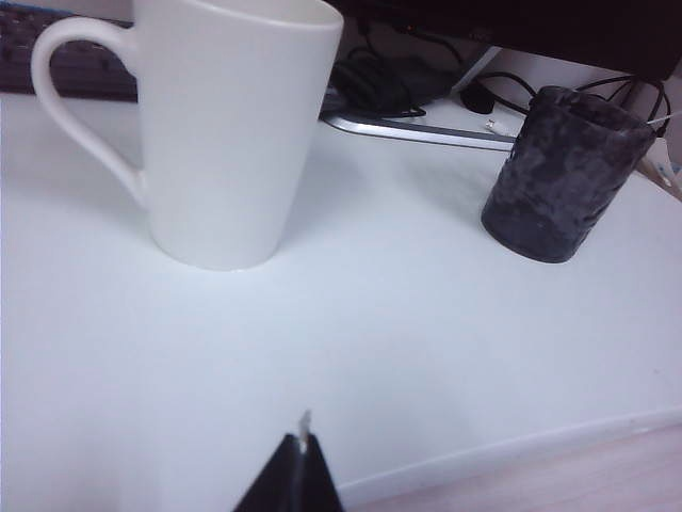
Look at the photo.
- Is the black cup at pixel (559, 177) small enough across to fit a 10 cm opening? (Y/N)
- Y
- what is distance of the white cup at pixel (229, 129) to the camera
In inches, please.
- The white cup at pixel (229, 129) sits about 7.8 in away.
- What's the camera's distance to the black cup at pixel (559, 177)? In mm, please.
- That's 304 mm.
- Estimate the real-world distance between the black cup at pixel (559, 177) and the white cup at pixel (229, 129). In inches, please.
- Somewhere around 8.3 in.
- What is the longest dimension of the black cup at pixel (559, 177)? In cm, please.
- Looks like 11.6 cm.
